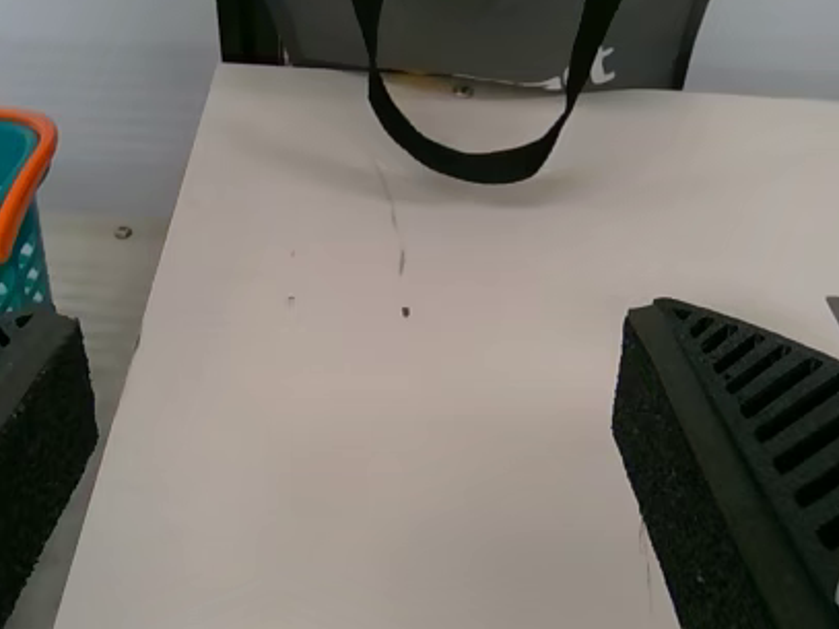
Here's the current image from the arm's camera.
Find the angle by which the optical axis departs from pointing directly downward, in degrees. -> ~41°.
